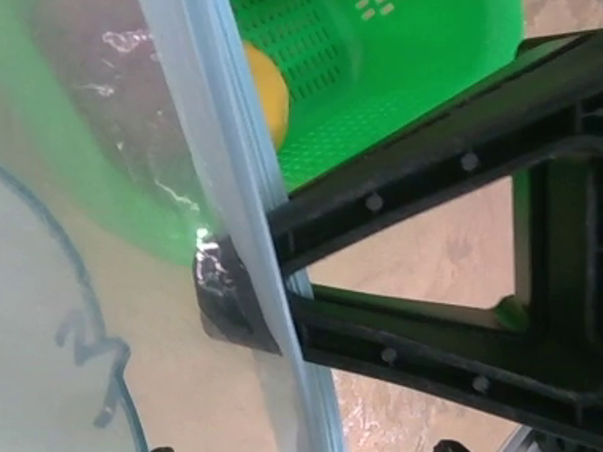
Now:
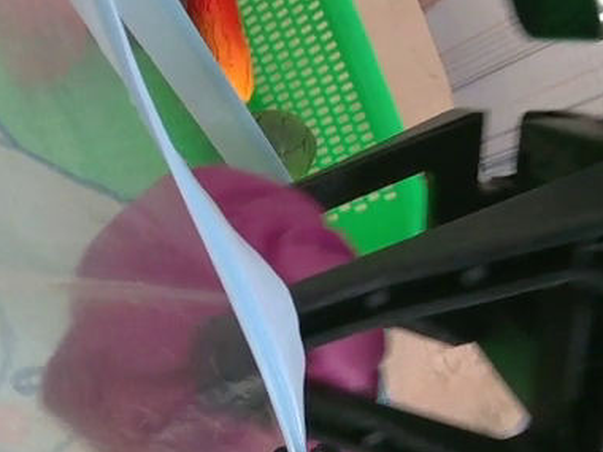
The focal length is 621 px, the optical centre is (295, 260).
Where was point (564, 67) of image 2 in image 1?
out of view
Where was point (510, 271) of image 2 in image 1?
on the gripper
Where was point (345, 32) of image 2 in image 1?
out of view
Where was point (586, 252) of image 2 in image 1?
on the gripper
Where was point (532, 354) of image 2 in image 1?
on the gripper
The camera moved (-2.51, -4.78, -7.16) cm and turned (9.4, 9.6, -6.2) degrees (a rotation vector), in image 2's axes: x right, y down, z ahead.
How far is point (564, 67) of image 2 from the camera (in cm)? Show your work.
In image 1: out of view, so can't triangulate
Depth ≈ 68.5 cm
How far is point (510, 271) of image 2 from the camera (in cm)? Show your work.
In image 1: it moves with the camera, so can't triangulate
Depth ≈ 10.3 cm
